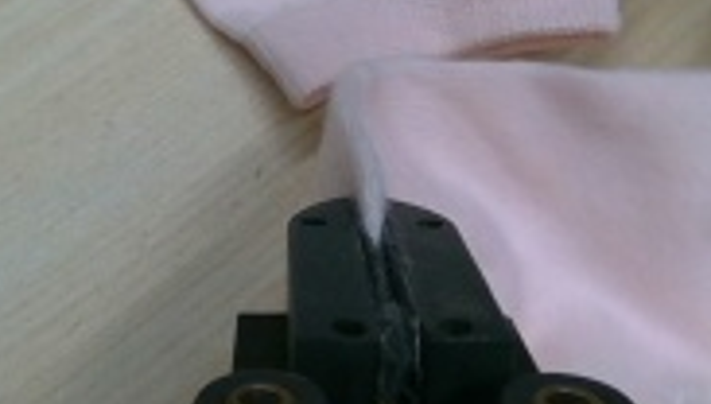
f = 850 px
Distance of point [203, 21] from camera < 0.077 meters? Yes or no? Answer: no
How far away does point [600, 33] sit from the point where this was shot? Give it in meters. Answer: Roughly 0.150 meters from the viewpoint.
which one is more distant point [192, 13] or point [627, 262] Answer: Point [192, 13] is farther.
